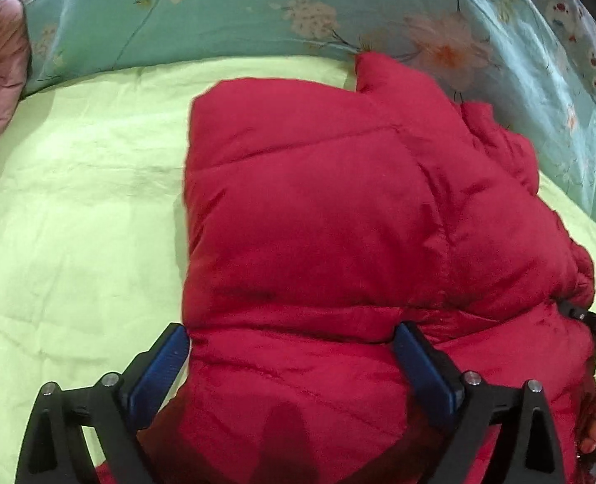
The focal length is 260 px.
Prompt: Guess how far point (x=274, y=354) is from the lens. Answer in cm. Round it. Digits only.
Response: 9

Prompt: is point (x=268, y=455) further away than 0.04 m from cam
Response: Yes

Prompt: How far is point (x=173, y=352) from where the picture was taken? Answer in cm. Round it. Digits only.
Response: 9

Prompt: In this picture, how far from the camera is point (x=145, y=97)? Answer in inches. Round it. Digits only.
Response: 8

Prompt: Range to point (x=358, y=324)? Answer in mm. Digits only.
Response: 101

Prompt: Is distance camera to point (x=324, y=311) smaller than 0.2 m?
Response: Yes

